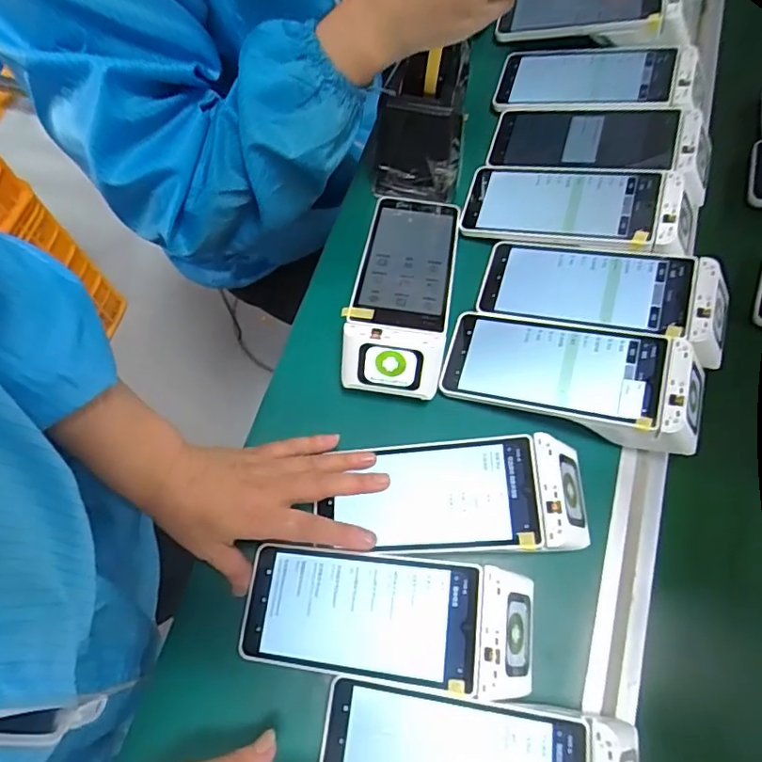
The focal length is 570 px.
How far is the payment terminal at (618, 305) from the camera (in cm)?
47.2
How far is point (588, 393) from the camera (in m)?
0.429
